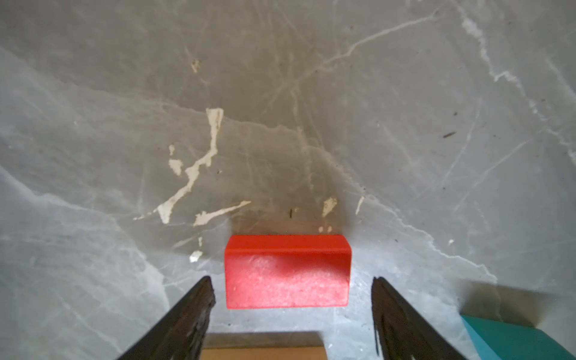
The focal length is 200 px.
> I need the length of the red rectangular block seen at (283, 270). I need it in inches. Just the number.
2.3
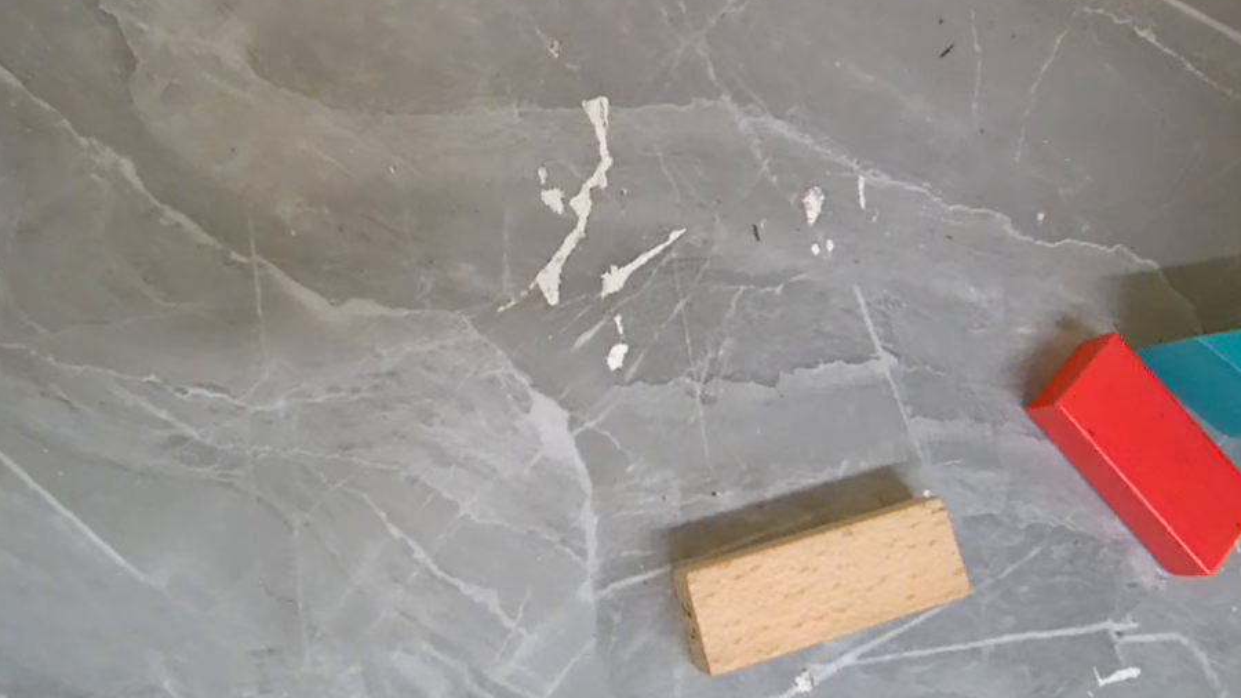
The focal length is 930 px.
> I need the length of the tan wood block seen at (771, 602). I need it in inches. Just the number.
3.0
